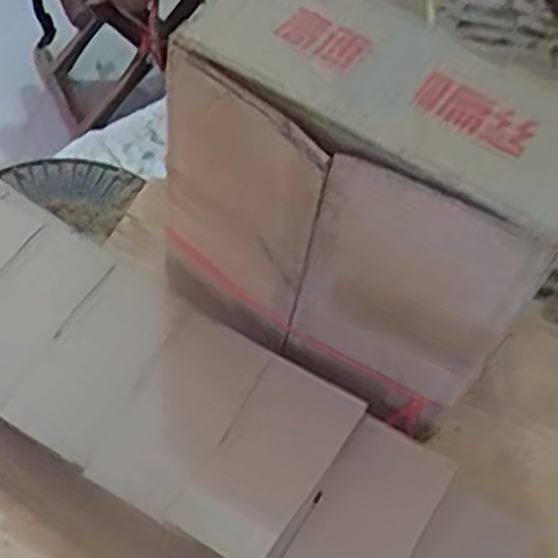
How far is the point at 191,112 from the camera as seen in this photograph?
57.4cm

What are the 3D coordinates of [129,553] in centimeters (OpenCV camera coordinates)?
(-11.4, 21.1, 58.8)

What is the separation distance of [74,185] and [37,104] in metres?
0.626

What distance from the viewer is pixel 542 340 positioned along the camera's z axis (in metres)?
0.757

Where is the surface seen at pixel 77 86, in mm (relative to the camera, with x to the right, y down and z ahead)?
(-360, -341, 1444)

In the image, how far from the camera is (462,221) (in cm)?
50.2

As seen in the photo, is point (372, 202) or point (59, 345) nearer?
point (372, 202)

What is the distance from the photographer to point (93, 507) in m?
0.597

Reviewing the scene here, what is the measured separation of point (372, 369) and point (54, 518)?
0.280m

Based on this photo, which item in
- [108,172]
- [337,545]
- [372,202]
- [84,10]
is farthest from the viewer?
[84,10]

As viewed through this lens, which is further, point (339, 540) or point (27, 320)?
point (27, 320)

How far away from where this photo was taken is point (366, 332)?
2.019 ft

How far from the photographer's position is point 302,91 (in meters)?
0.544

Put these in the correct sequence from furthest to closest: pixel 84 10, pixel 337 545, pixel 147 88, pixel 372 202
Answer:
pixel 147 88, pixel 84 10, pixel 337 545, pixel 372 202

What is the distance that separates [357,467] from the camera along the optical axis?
610 mm

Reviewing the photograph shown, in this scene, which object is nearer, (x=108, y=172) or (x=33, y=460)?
(x=33, y=460)

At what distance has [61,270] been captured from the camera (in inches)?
26.39

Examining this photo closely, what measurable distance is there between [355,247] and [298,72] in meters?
0.120

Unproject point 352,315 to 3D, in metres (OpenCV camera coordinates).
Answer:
(0.054, 0.029, 0.611)

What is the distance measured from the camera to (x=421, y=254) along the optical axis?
1.773 ft

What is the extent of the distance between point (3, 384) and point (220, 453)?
0.200 meters

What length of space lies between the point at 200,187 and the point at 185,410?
0.568ft

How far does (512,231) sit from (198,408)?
265 millimetres
